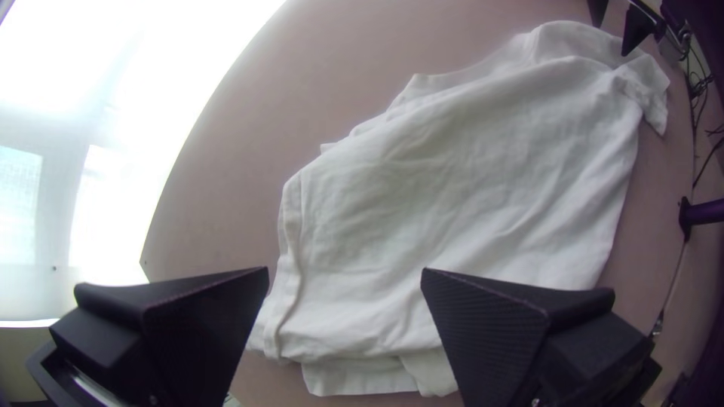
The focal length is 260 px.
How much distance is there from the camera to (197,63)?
0.42 meters

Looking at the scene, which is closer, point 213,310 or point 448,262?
point 213,310

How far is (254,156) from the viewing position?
31.6 centimetres

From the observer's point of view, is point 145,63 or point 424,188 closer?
point 424,188

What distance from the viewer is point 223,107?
351 millimetres

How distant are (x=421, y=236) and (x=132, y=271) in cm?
74.2

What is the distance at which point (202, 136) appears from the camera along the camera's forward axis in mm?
360

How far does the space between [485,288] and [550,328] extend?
27 millimetres

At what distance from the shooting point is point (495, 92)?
0.20m

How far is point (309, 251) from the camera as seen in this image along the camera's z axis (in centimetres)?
25.0

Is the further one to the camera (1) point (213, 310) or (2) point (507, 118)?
(2) point (507, 118)

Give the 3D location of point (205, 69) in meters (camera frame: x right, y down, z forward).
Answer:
(-0.273, -0.275, 0.408)

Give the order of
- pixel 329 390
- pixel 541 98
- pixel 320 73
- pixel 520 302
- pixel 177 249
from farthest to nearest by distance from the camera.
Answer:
pixel 177 249
pixel 320 73
pixel 329 390
pixel 541 98
pixel 520 302

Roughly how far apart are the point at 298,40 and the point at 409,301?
363mm

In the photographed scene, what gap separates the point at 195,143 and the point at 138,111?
205mm

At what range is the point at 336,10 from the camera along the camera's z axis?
304 mm

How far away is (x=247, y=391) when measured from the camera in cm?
28.8

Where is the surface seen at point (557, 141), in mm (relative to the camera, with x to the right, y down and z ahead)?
(205, -65, 181)

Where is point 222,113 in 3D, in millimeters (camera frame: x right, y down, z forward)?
(-187, -146, 350)

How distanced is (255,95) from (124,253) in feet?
1.80

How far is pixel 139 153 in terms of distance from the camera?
0.43 metres

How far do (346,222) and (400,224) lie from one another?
49 millimetres

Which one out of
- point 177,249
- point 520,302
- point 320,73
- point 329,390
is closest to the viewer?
point 520,302
